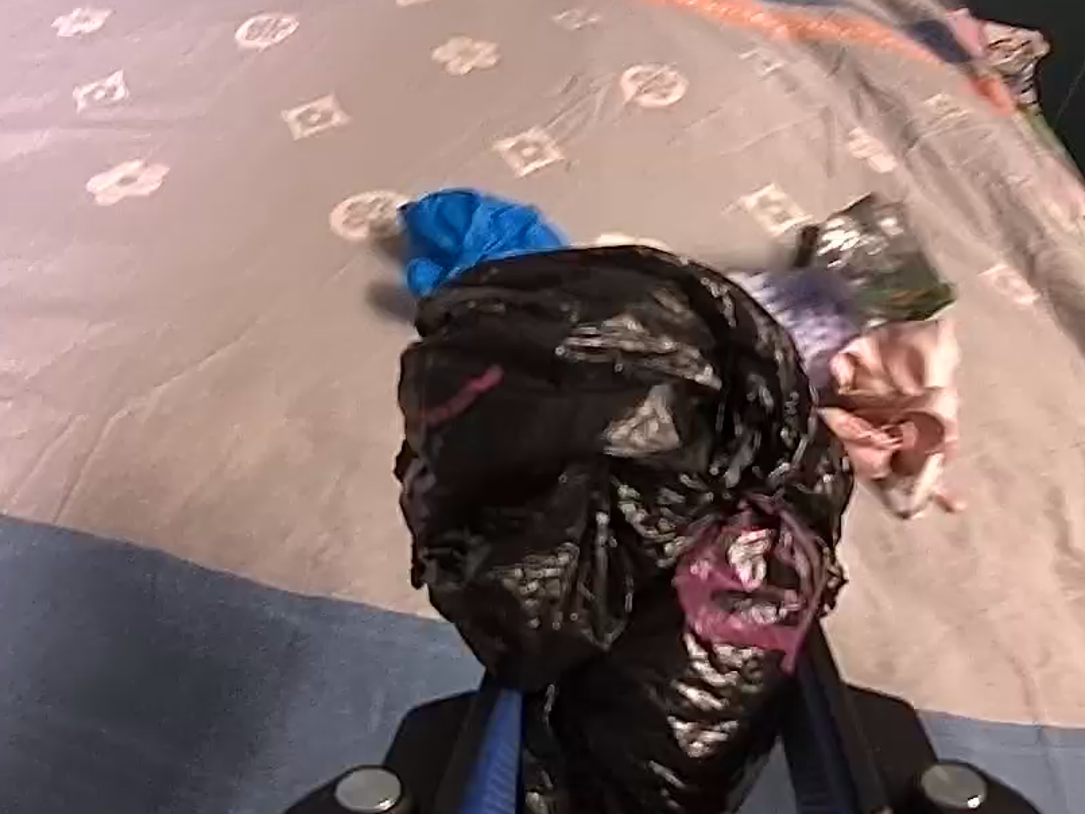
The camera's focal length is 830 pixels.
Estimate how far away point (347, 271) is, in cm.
36.5
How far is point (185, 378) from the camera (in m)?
0.29
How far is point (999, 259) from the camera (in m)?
0.51
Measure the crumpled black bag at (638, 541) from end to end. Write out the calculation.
Real size ~ 7.5 cm
Endpoints: (518, 254), (744, 792)
Size in the image = sqrt((744 - 518)**2 + (792 - 254)**2) = 584 px
